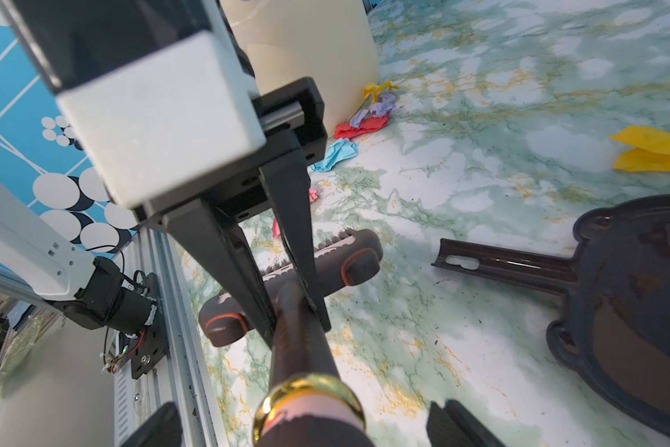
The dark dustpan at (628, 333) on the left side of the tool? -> no
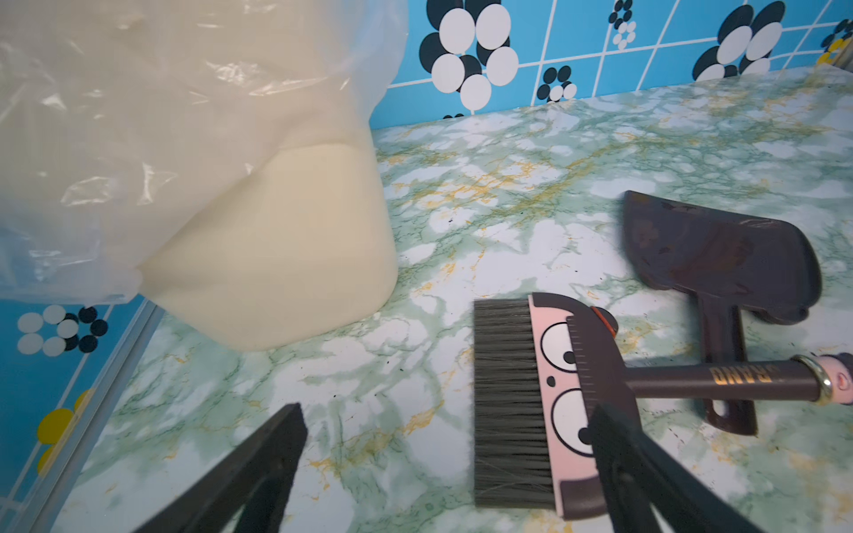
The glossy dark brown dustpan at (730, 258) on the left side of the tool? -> no
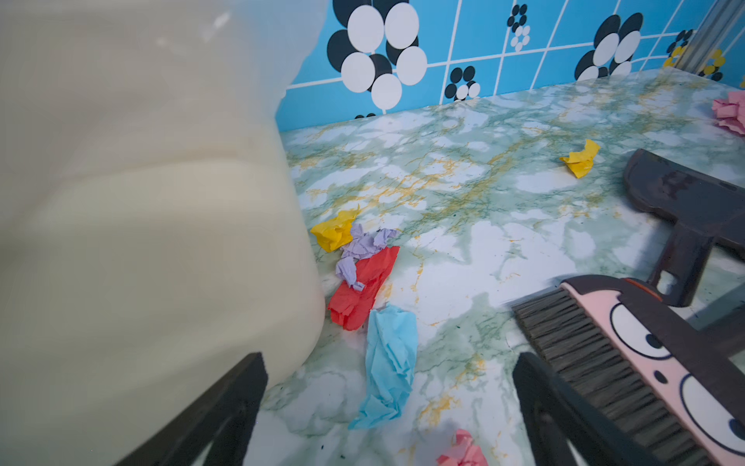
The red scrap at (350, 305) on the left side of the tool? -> yes
